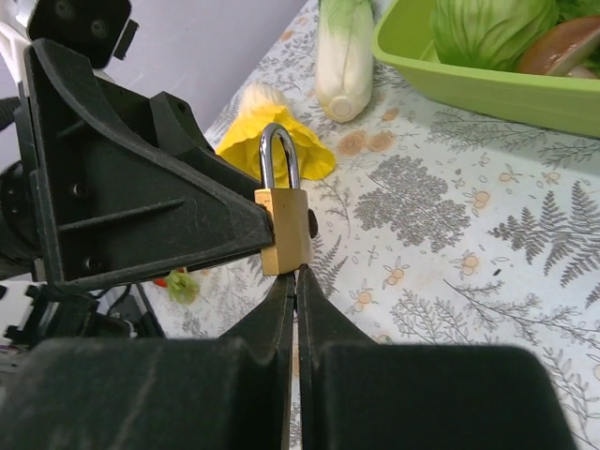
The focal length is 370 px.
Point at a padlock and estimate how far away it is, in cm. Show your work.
Location: (286, 205)
Opposite edges: (273, 123), (289, 272)
Size in the image = √((289 - 273)² + (272 - 123)²) = 150 px
Real size ≈ 5.8 cm
Depth = focal length · real size / size in the image = 370 · 5.8 / 150 = 14.3 cm
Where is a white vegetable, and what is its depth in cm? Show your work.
Location: (347, 23)
Opposite edges: (316, 58), (372, 61)
Size in the image = √((372 - 316)² + (61 - 58)²) = 56 px
Real size ≈ 6.6 cm
Depth = focal length · real size / size in the image = 370 · 6.6 / 56 = 43.6 cm
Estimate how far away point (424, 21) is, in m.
0.405
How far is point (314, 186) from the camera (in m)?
0.445
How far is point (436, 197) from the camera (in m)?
0.336
